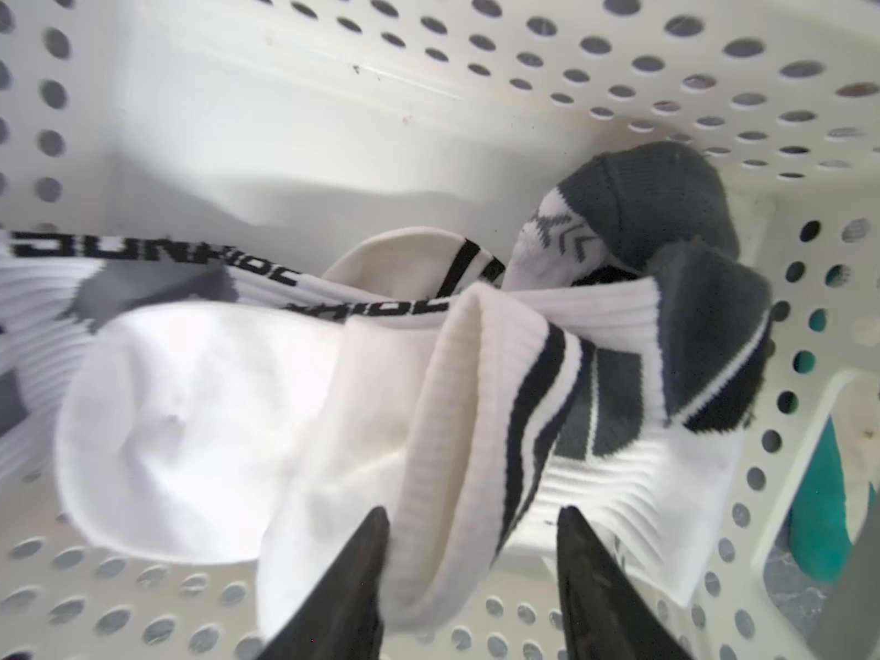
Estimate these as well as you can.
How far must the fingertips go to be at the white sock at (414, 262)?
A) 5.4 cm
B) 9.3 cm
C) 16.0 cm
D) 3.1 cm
B
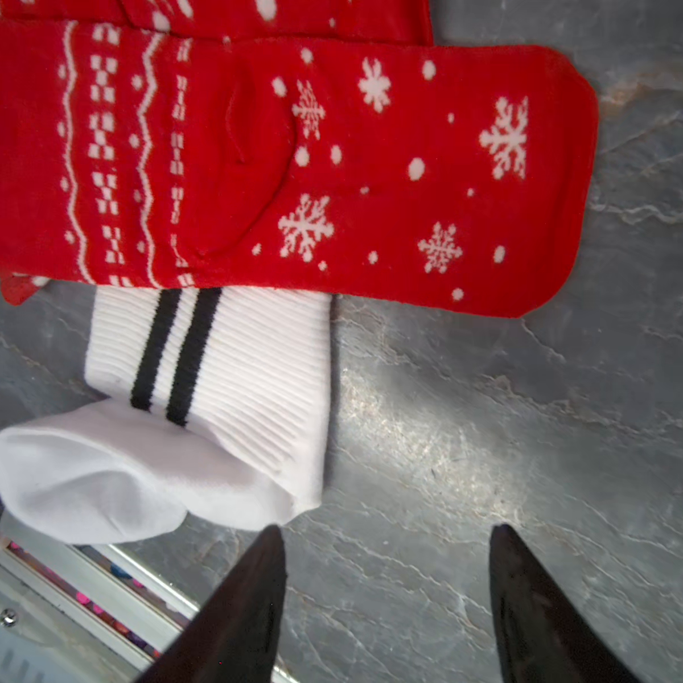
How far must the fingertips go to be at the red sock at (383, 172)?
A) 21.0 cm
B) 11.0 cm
B
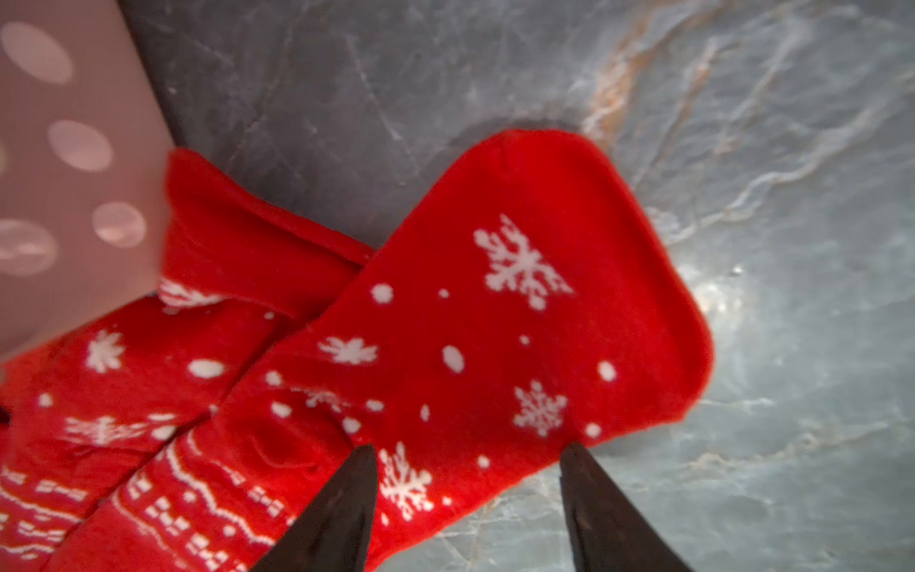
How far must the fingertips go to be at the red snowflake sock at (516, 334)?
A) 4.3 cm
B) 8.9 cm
A
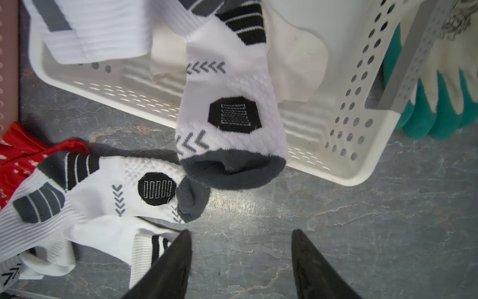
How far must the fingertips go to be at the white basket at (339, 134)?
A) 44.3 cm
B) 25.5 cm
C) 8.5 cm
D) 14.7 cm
D
